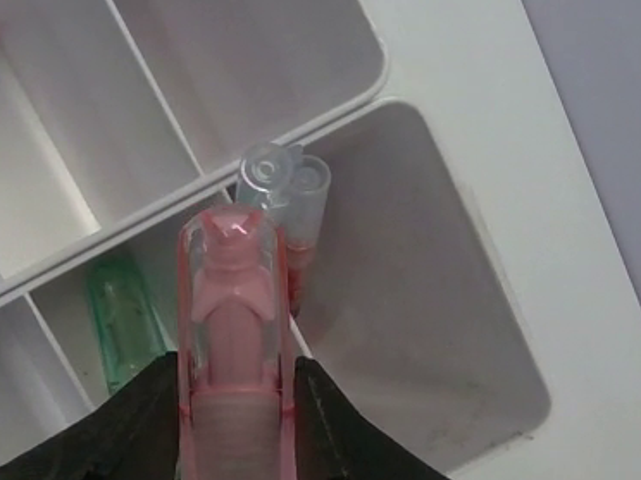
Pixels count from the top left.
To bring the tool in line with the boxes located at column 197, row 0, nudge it left.
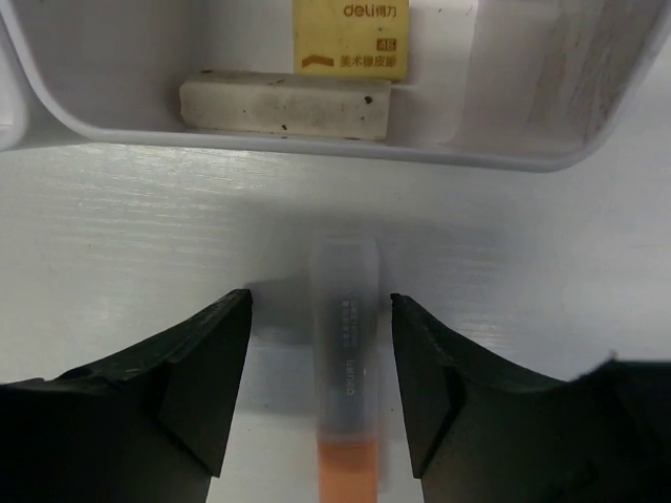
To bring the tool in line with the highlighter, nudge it right.
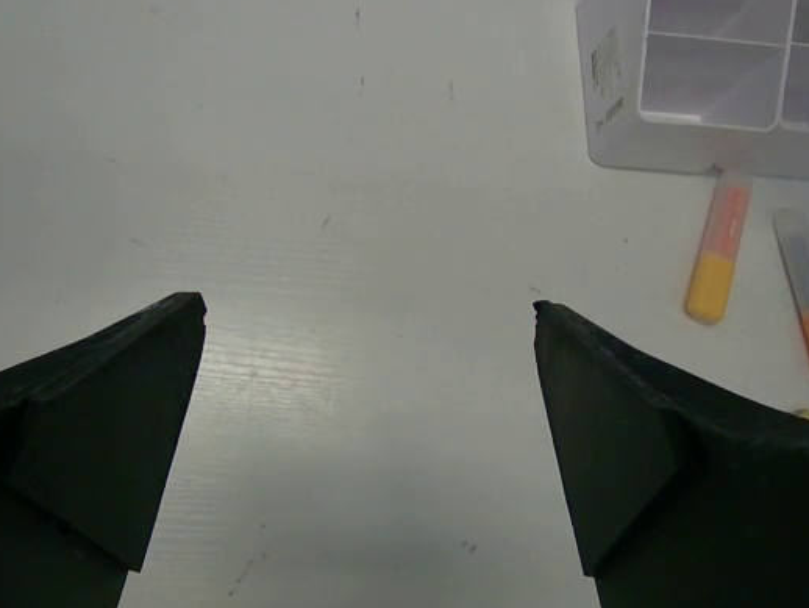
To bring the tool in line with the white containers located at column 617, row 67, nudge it right.
